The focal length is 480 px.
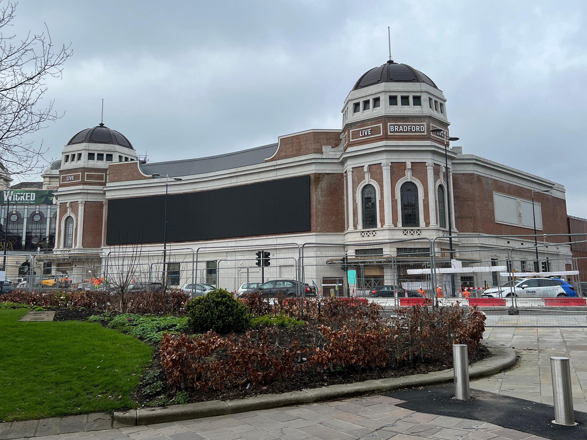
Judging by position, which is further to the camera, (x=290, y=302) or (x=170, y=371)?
(x=290, y=302)

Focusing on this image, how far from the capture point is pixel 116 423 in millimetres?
5853

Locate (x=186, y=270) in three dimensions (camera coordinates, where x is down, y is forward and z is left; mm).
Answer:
(2031, 19226, 4276)

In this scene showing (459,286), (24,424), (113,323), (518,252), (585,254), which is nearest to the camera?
(24,424)

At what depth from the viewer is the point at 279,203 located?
44.5 meters

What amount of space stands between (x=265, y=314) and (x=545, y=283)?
16890 millimetres

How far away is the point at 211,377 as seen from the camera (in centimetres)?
667

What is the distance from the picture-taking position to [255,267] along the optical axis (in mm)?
21058

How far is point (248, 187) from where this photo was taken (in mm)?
46437

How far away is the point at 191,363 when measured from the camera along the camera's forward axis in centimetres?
661

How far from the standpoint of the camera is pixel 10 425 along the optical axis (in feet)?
18.6

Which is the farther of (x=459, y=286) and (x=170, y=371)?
(x=459, y=286)

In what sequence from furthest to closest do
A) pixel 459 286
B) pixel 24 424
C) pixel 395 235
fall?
pixel 395 235 → pixel 459 286 → pixel 24 424

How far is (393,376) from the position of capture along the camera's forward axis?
7.70 metres

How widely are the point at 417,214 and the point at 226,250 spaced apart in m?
16.1

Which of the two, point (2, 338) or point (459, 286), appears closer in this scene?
point (2, 338)

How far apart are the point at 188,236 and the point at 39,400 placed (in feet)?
147

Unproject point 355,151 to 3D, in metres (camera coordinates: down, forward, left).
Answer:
(-5.69, 40.08, -5.08)

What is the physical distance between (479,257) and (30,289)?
29303 mm

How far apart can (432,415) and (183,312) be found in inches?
366

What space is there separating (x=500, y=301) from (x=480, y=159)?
30.3 meters

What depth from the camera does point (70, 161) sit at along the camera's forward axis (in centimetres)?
5873

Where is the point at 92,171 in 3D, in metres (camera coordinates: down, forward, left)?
(-5.80, 57.50, 24.14)
